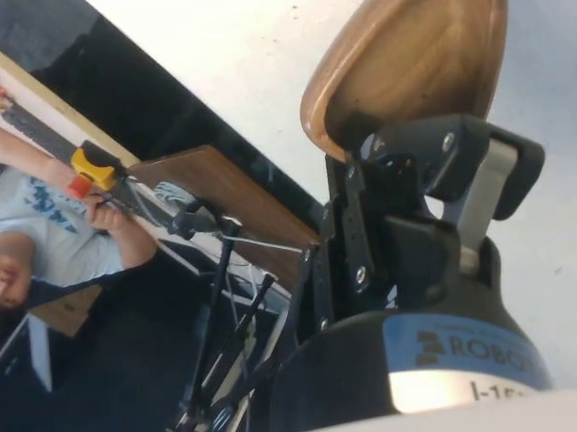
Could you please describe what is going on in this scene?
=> A black robotic gripper is reaching toward a brown object with a curved rim on a pale surface. Off to the left, someone in a light top with a blue design is holding something yellow and red, with cables and dark equipment nearby. The view is tilted, so the person appears at an odd angle.
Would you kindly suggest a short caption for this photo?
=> A robot gripper works at a pale surface while someone handles a device nearby.
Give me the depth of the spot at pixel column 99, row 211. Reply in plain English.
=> Close to 1.48 m.
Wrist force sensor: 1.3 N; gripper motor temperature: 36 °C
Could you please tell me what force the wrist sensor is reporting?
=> The wrist force sensor is reporting 1.3 N.
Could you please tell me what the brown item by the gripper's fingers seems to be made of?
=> It looks like wood.
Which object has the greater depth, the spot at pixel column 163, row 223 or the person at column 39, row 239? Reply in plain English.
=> The person at column 39, row 239 is more distant.
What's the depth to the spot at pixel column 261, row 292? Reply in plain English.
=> Roughly 1.25 m.
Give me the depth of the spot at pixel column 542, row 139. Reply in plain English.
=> Estimated at 0.36 m.
